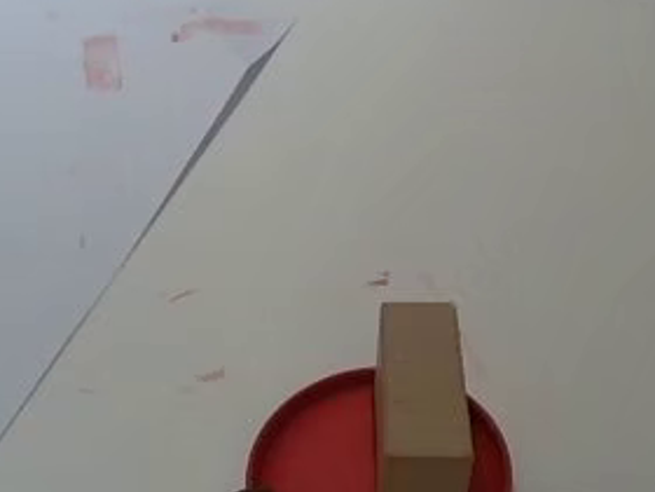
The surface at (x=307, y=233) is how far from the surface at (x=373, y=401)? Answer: roughly 7.7 centimetres
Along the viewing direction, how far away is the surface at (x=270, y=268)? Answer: roughly 28.8 centimetres
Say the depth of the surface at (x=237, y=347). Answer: roughly 26.5 centimetres
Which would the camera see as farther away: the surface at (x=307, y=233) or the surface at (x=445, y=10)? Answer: the surface at (x=445, y=10)
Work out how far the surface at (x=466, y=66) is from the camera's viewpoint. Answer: roughly 36.3 centimetres
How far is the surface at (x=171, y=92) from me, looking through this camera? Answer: roughly 35.8 centimetres
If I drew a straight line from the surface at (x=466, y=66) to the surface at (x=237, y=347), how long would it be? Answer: roughly 16.1 centimetres
